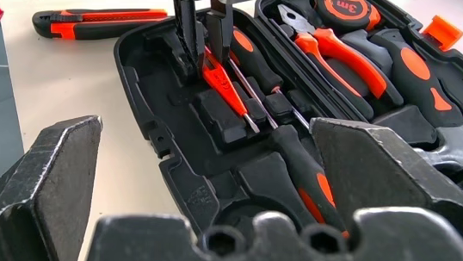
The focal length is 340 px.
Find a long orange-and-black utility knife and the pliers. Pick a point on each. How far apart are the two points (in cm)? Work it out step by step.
Long orange-and-black utility knife: pixel (69, 24), depth ≈ 34.6 cm
Pliers: pixel (319, 43), depth ≈ 31.3 cm
Gap across the image ≈ 24.3 cm
Depth gap = 34.6 - 31.3 = 3.3 cm
Distance = √(gap across the image² + depth gap²) = √(24.3² + 3.3²) = 24.5 cm
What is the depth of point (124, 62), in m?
0.30
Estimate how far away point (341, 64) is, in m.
0.31
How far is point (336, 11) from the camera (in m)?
0.34
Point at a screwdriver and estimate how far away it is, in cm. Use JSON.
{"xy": [214, 73], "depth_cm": 28.8}
